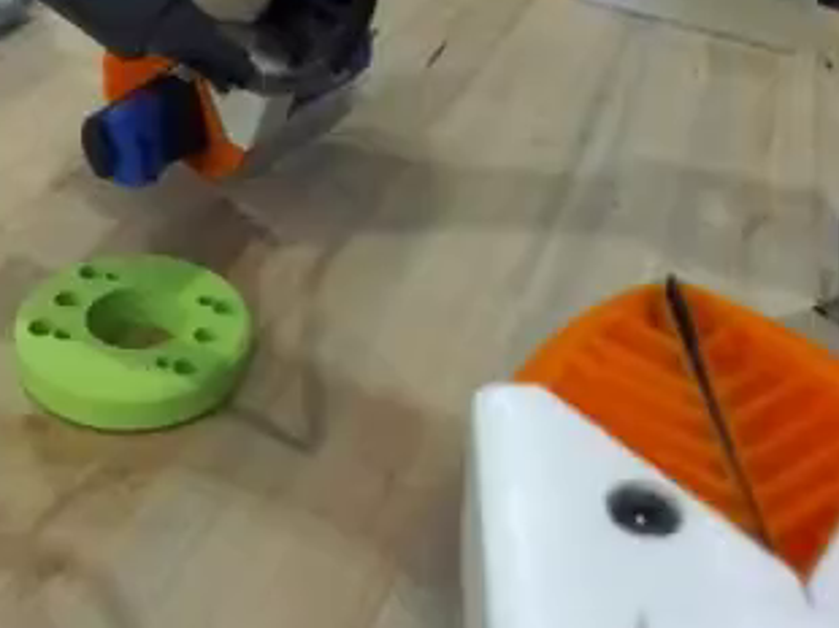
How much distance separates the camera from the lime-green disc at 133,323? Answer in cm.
41.0 centimeters
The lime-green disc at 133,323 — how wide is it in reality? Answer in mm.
87 millimeters
